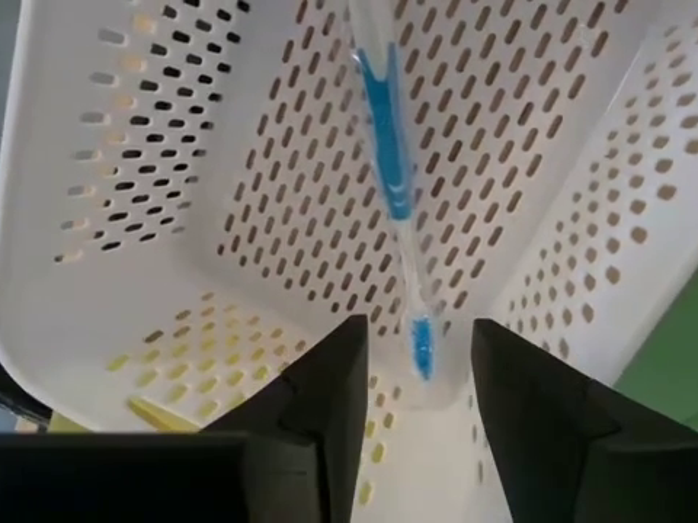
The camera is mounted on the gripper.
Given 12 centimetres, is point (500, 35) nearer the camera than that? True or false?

false

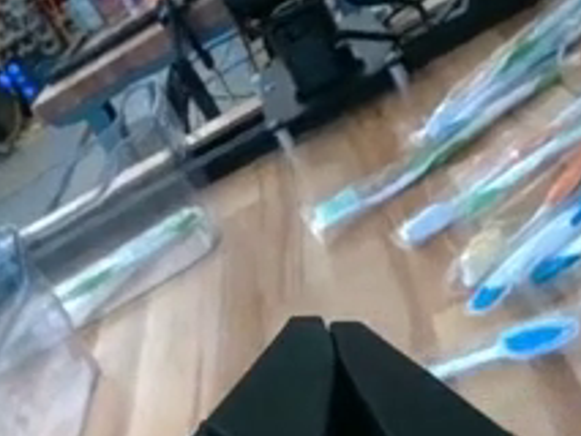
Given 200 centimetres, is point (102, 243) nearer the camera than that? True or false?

true

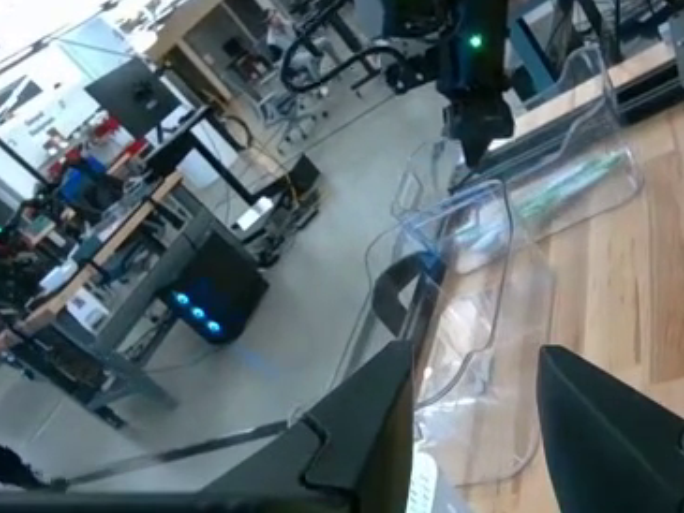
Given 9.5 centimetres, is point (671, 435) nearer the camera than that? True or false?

true

